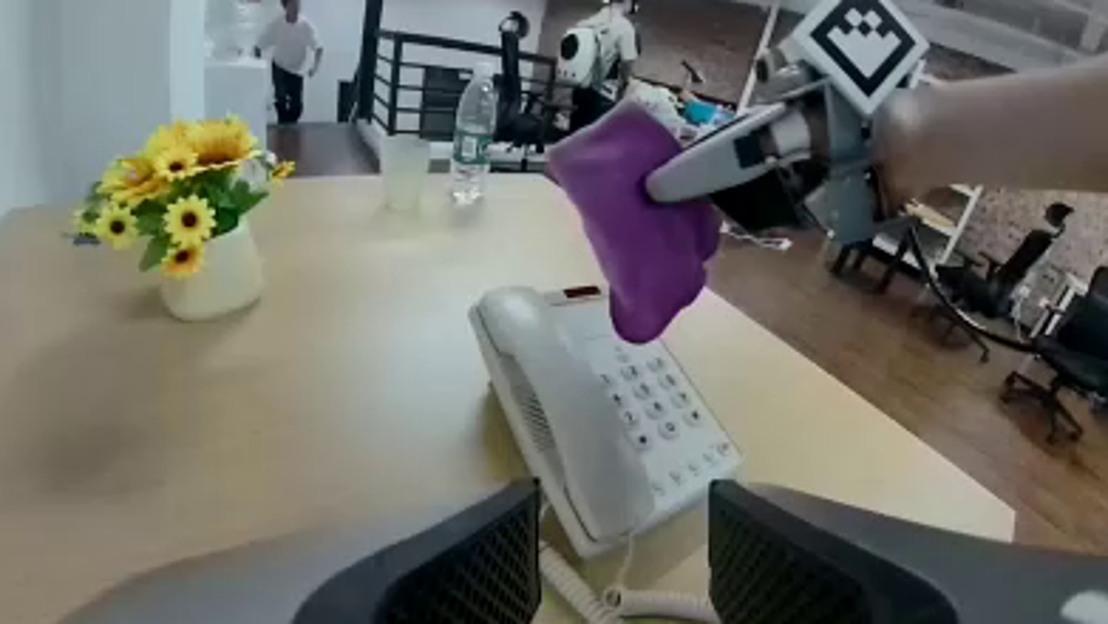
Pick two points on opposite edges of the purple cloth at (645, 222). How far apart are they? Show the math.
True size ≈ 12.9 cm
Edges: (602, 120), (682, 308)
Size in pixels = √((682 − 602)² + (308 − 120)²) = 204 px
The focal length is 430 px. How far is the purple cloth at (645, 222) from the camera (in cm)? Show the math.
Distance from the camera = focal length × true size / size in pixels = 430 × 12.9 / 204 = 27.2 cm
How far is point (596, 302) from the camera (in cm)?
39.9
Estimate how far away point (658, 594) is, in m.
0.225
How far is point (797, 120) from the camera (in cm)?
22.3
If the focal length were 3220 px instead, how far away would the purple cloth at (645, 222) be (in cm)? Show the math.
Distance from the camera = focal length × true size / size in pixels = 3220 × 12.9 / 204 = 203.6 cm
